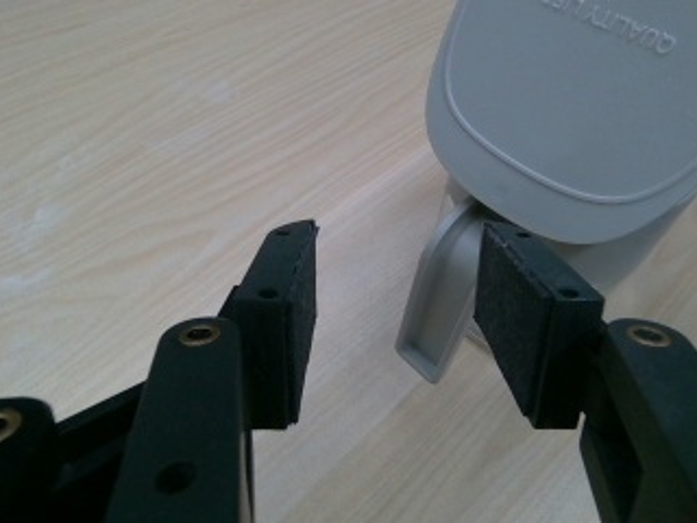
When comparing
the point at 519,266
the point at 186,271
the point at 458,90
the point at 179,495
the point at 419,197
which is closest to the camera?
the point at 179,495

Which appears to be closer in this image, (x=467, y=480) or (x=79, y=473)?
(x=79, y=473)

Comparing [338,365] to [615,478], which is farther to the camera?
[338,365]

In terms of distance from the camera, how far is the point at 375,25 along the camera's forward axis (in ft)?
1.257

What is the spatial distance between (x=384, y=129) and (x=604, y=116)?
187 mm

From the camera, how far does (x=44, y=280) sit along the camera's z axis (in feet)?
0.769

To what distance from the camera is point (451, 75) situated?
15.0cm

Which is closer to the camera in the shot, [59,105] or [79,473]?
[79,473]

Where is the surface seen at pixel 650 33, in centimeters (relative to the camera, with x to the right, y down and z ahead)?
(8.1, -6.1, 12.3)

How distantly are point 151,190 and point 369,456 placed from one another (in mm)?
187

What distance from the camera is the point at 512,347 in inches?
3.61

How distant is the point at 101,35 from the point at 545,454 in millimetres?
408

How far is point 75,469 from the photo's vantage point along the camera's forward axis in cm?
6.4

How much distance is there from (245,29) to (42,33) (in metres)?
0.151

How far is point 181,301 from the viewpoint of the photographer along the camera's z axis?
22.7 centimetres

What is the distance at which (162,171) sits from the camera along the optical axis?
280 mm

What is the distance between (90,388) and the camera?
202 millimetres

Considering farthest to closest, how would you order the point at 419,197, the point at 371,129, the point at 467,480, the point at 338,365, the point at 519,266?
the point at 371,129 > the point at 419,197 > the point at 338,365 > the point at 467,480 > the point at 519,266

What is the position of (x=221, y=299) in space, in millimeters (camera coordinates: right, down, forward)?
(-61, 18, 229)

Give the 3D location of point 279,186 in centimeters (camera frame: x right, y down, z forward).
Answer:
(-3.9, -4.3, 27.3)

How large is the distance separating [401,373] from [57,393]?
0.145 meters

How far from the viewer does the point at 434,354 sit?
174 mm

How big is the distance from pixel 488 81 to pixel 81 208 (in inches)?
8.82
